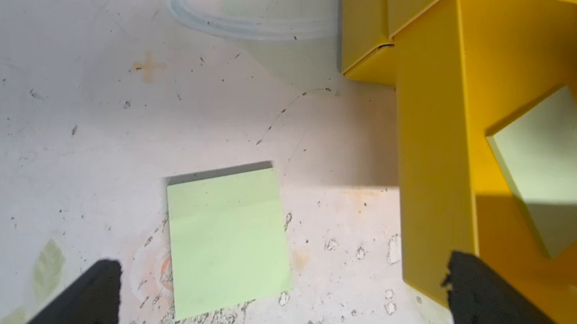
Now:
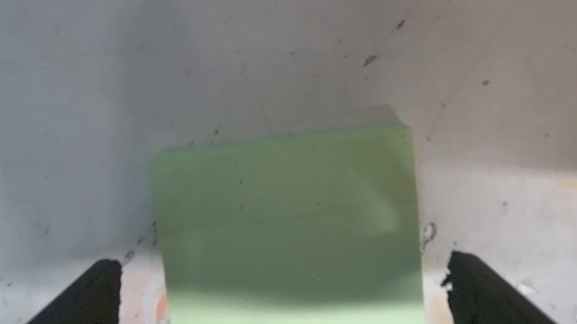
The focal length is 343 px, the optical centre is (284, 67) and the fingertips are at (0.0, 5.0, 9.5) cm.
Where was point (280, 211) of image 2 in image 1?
[223, 208]
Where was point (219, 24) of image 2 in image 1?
[197, 129]
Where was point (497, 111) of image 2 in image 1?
[310, 161]
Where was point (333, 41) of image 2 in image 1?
[243, 134]
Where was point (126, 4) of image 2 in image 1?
[159, 122]
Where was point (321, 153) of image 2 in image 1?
[240, 181]
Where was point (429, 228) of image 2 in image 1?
[288, 216]
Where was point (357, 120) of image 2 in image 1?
[255, 167]
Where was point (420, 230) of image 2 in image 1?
[284, 216]
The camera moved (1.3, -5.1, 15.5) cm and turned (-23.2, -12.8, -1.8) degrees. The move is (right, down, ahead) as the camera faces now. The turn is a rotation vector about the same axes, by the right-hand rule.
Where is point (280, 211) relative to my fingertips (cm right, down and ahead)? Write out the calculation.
Same point in image 1: (223, 208)
Lens distortion: small
With the camera's turn undone = (223, 208) rotated by (23.2, 12.8, 1.8) degrees = (301, 60)
Shift in y = 60 − 211 = -151 px
Pixels from centre = 60 − 67 = -7 px
Depth = (focal length × move down − pixels from centre × move ahead) ÷ shift = (343 × (-5.1) − (-7) × 15.5) ÷ (-151) = (-1749.3 − (-108.5)) ÷ (-151) = -1640.8 ÷ (-151) = 10.9 cm
Right of the camera ≈ -0.1 cm
Down from the camera ≈ 4.3 cm
From the fingertips = (right, down, depth) − fingertips = (-0.1, 4.3, 10.9) − (0.0, 5.0, 9.5) = (-0.1, -0.7, 1.4) cm
Would the fingertips close on that exact spot? no
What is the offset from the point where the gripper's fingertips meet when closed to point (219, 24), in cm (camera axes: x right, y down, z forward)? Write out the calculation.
Same point in image 1: (197, 129)
Lens distortion: small
With the camera's turn undone = (197, 129) rotated by (23.2, 12.8, 1.8) degrees = (276, -14)
Shift in x = 276 − 219 = 57 px
Pixels from centre = 276 − 284 = -8 px
Depth = (focal length × move right − pixels from centre × move ahead) ÷ shift = (343 × 1.3 − (-8) × 15.5) ÷ 57 = (445.9 − (-124)) ÷ 57 = 569.9 ÷ 57 = 10.0 cm
Right of the camera = (x − centre x) × depth ÷ focal length = (219 − 284) × 10.0 ÷ 343 = -1.9 cm
Down from the camera = (y − centre y) × depth ÷ focal length = (24 − 67) × 10.0 ÷ 343 = -1.3 cm
From the fingertips = (right, down, depth) − fingertips = (-1.9, -1.3, 10.0) − (0.0, 5.0, 9.5) = (-1.9, -6.3, 0.5) cm
Would the fingertips close on that exact spot? no
